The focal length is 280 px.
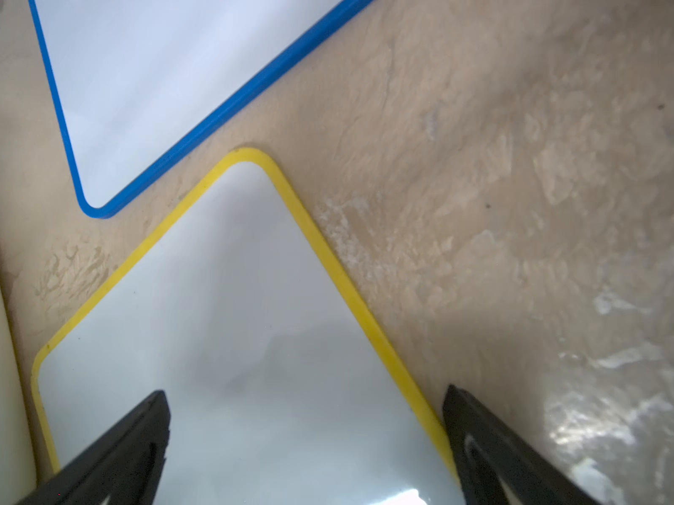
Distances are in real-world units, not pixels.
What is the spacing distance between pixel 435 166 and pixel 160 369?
0.532 feet

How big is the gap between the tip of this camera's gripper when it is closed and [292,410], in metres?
0.033

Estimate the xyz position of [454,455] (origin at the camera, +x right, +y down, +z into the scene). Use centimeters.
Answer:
(3.7, 6.1, 9.7)

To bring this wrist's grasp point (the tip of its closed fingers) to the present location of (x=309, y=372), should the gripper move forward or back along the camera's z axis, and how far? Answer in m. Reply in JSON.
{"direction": "forward", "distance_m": 0.025}

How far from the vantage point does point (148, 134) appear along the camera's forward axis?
0.147m

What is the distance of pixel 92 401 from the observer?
15.8 centimetres

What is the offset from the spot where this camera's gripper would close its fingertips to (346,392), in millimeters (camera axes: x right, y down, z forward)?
(12, 3, 21)

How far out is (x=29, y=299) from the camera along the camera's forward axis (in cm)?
17.9

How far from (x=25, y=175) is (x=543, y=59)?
0.308 metres

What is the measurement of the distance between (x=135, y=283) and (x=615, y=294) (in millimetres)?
206

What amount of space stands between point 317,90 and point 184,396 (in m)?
0.153

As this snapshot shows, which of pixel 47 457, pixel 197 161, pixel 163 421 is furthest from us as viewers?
pixel 47 457

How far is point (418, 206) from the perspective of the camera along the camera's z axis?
11.0 centimetres

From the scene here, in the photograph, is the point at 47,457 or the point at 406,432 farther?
the point at 47,457

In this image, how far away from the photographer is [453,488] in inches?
4.13

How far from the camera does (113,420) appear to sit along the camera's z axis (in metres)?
0.153

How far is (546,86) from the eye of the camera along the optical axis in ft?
0.329

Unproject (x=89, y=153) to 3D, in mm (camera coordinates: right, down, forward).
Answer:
(-153, -57, 160)

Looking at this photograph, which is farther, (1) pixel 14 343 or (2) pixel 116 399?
(1) pixel 14 343

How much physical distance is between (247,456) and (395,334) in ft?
0.290

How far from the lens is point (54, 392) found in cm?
16.9

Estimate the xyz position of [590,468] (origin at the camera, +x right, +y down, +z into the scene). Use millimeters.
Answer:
(77, 62, 95)

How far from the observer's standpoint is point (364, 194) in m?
0.116

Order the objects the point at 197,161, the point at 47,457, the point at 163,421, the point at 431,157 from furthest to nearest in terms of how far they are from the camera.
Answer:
the point at 47,457 > the point at 197,161 > the point at 431,157 > the point at 163,421

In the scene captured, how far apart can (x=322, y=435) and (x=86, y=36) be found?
254mm

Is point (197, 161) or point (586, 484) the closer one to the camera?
point (586, 484)

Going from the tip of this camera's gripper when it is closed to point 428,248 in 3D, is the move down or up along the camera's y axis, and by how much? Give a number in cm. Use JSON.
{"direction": "up", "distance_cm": 5.1}
